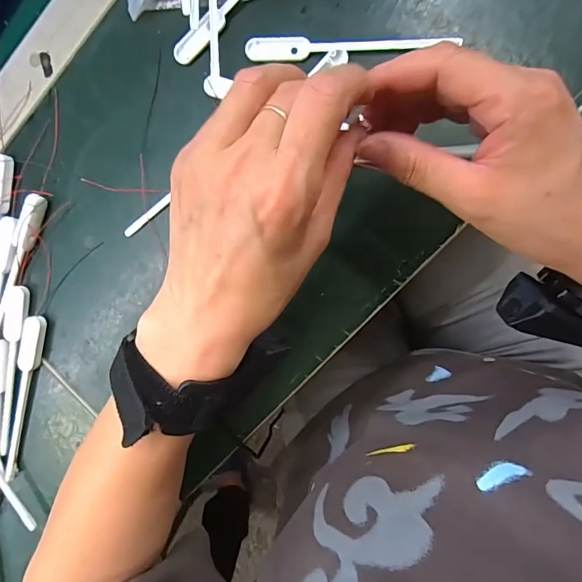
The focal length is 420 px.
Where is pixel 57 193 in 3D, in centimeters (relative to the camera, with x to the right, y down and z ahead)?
(-18.3, -7.6, 33.2)

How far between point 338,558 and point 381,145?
21.5 cm

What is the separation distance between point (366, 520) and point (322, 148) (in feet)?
0.660

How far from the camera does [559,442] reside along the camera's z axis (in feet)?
0.763

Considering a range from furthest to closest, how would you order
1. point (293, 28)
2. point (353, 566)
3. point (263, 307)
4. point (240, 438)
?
point (240, 438)
point (293, 28)
point (353, 566)
point (263, 307)

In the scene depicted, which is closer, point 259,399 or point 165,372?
point 165,372

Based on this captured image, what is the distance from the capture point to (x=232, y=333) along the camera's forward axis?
0.200 m

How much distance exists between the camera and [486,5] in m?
0.279

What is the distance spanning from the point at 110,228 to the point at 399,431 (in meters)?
0.267

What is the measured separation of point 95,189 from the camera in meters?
0.331

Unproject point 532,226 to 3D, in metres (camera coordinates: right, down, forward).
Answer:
(0.110, -0.029, 0.192)

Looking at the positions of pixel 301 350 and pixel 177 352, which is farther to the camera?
pixel 301 350

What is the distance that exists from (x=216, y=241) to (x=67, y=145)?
23.0 cm

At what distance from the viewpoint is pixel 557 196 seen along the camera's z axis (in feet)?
0.607

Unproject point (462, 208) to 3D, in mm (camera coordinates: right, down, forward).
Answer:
(82, -40, 203)

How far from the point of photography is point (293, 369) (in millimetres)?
321

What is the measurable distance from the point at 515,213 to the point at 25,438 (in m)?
0.401

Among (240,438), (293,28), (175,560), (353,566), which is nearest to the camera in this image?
(353,566)

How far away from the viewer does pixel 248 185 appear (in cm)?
16.3

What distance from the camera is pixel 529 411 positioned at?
0.265m

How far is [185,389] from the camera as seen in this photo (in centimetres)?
20.3

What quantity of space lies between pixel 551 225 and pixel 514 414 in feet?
0.445

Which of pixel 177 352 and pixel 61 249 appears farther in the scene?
pixel 61 249
